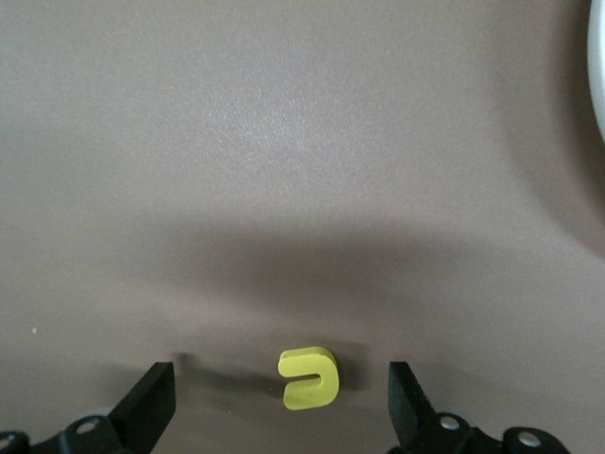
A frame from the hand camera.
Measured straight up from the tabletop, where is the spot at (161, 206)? Its height is 0.0 cm.
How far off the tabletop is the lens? The camera is at 15.1 cm.
